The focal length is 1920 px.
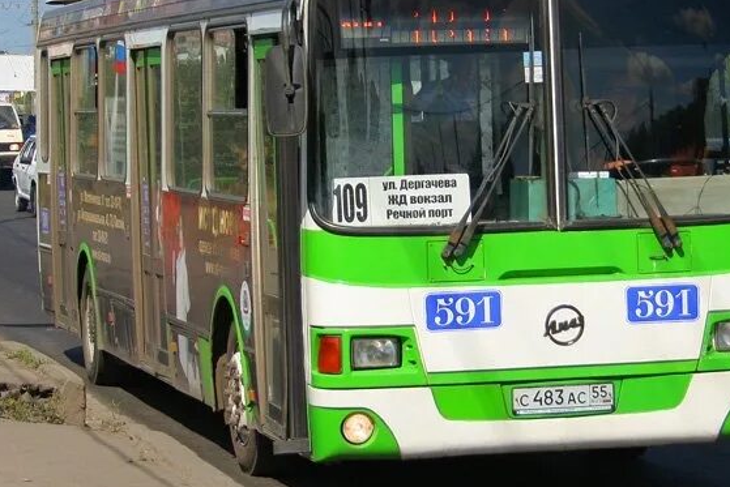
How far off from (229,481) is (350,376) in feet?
3.99

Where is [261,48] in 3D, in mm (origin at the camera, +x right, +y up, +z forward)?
(-511, 965, 9570)

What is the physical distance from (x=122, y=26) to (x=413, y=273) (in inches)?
188

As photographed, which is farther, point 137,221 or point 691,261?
point 137,221

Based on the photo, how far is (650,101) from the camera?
28.4 feet

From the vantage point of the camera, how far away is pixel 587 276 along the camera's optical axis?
28.0 ft

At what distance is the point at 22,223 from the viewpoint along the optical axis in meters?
35.5

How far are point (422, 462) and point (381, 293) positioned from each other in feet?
8.10

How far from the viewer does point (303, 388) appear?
875 centimetres

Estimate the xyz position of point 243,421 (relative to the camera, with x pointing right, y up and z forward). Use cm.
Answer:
(-61, -90, 995)

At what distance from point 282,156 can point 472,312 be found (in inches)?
47.5

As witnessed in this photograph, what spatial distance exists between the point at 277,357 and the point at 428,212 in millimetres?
1210

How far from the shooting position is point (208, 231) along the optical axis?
415 inches

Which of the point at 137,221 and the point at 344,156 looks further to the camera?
the point at 137,221

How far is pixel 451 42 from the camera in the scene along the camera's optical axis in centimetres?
859

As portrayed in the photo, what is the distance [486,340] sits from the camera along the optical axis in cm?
850

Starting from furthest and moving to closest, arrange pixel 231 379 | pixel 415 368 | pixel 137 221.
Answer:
pixel 137 221 > pixel 231 379 > pixel 415 368

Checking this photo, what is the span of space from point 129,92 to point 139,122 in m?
0.33

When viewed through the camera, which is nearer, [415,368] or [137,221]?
[415,368]

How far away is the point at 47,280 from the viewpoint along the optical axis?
15.7 m

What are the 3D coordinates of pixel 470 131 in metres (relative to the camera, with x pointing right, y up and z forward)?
(0.47, 0.50, 8.55)

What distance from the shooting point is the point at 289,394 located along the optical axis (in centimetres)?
900

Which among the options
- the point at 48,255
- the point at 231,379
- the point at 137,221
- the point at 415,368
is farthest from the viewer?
the point at 48,255
